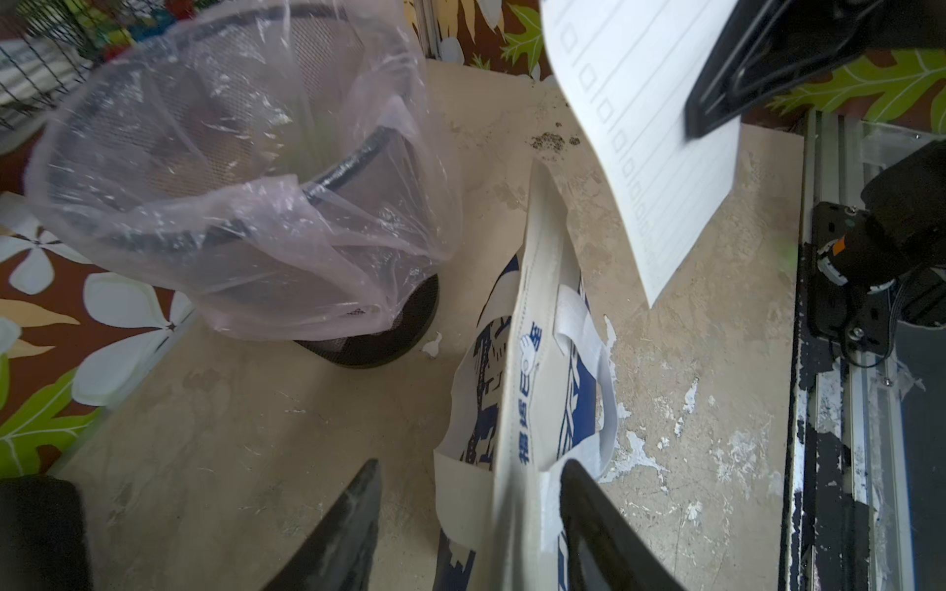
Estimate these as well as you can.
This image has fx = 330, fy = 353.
[request] fingertips to the receipt at [651, 129], full move in tool frame pls
Use centimetres.
[reply] Right: 5.6 centimetres, up: 8.4 centimetres, forward: 5.0 centimetres.
[request] What lateral offset do the fingertips have to make up to be aligned with the tote bag at [516, 390]? Use centimetres.
[reply] Right: 1.6 centimetres.
[request] How far back from the lens is the tote bag at [516, 390]? Use centimetres.
[reply] 11.7 centimetres.
[request] vertical offset, wrist-cam image, gripper line to the tote bag at [516, 390]
Use centimetres.
[reply] Up: 0.6 centimetres.
